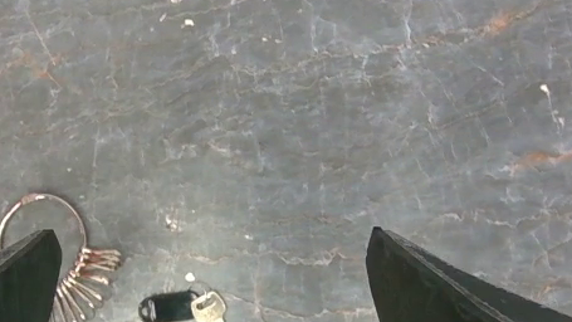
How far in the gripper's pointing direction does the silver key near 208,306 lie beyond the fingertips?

About 4.1 in

